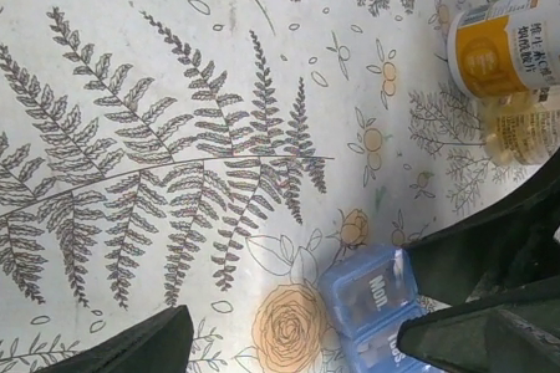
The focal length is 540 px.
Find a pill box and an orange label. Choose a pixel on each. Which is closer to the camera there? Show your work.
Pill box: pixel (368, 286), depth ≈ 22.8 cm
Orange label: pixel (482, 37), depth ≈ 27.7 cm
Compare the depths: 22.8 < 27.7
Closer to the camera: pill box
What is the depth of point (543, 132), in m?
0.298
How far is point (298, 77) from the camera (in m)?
0.223
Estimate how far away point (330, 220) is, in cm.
23.9
